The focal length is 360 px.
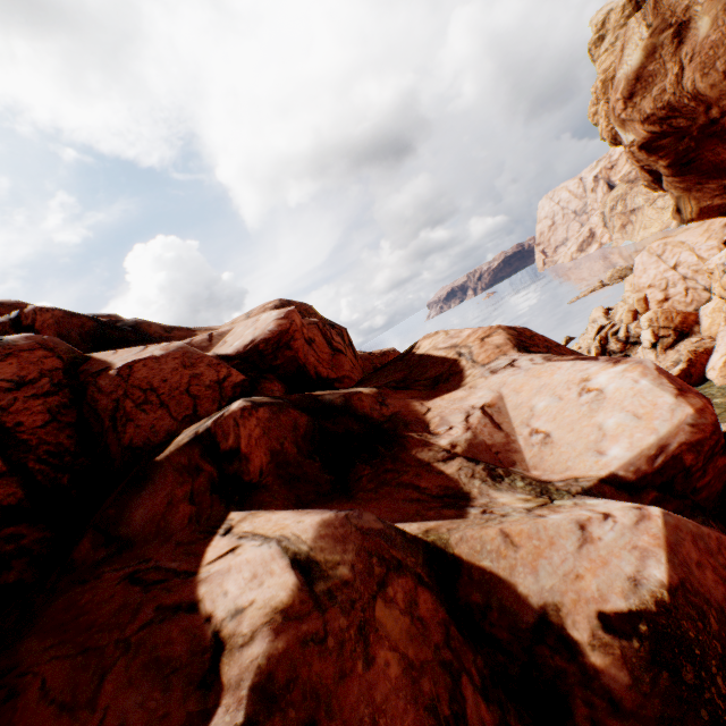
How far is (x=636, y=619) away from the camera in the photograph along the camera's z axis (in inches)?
211

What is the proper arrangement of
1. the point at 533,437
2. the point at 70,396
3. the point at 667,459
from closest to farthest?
the point at 667,459 < the point at 533,437 < the point at 70,396

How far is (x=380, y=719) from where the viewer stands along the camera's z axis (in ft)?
14.6

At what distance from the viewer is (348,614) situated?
5.24 m

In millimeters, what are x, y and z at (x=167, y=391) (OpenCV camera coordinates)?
(-7168, 1060, 13297)

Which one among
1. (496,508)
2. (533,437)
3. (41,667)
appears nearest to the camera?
(41,667)

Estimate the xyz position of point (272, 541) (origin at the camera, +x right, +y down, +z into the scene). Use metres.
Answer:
(-1.59, 3.14, 6.38)

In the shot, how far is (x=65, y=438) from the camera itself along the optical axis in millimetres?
12484

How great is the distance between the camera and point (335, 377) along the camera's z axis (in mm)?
19609

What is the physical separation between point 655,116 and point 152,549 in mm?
32250

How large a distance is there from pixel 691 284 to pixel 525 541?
130ft

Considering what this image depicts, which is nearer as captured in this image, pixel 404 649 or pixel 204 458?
pixel 404 649

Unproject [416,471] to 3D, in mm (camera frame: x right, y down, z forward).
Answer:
(1545, 3106, 10406)

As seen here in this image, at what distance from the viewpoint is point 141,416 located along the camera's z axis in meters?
12.6

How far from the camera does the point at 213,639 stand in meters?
4.85

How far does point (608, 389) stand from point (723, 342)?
26944 mm

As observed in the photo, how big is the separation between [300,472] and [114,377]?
26.8 feet

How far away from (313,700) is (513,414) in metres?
10.2

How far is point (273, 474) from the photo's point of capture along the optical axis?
1036cm

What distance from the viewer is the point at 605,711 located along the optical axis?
5.07 metres

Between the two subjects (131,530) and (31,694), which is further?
(131,530)

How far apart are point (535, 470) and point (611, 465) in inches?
72.8
